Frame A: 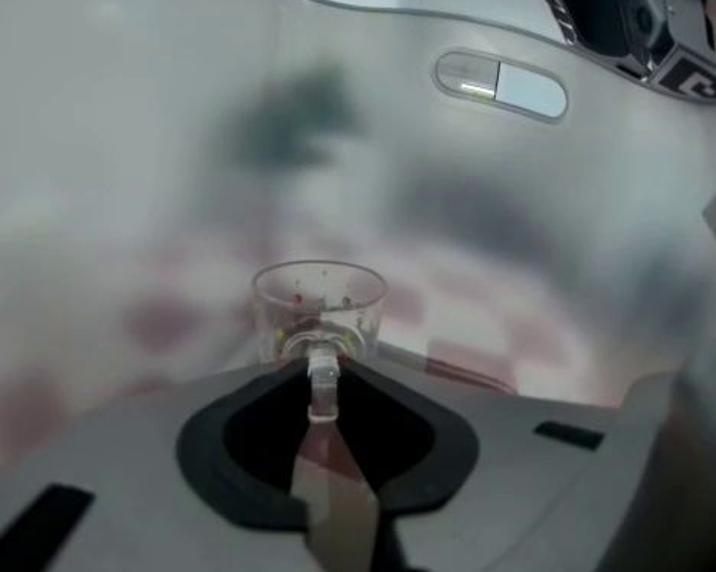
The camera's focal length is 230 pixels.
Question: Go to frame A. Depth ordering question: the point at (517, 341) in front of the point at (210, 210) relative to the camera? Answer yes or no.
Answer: No

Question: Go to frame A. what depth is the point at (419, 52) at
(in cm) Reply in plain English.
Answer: Its depth is about 9 cm.

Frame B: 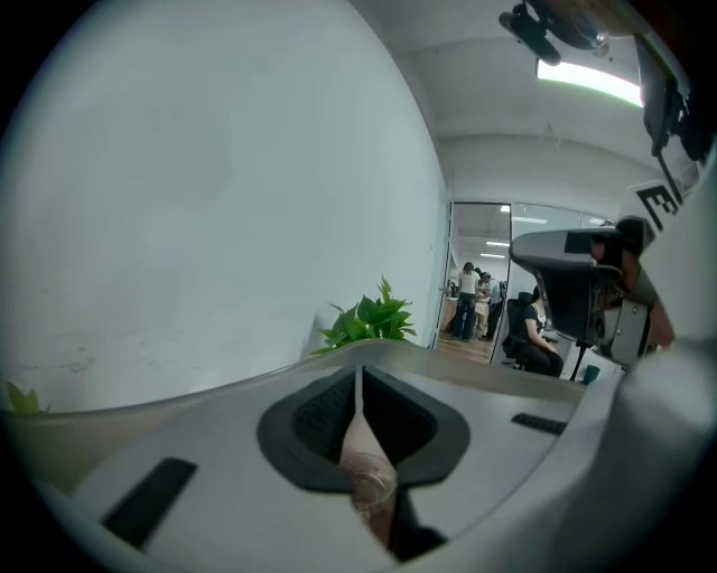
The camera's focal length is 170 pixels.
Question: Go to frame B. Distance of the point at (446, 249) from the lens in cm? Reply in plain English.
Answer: Close to 201 cm.

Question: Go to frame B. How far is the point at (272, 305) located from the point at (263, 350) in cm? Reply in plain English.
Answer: About 10 cm, straight-line.

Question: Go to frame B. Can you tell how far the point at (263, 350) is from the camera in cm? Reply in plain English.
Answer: 33 cm or so.

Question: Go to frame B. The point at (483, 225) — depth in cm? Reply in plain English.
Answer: Looks like 220 cm.

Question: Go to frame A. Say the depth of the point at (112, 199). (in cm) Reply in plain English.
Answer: Roughly 10 cm from the viewpoint.

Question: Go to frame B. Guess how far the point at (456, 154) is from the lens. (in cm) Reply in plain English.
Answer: Around 187 cm.

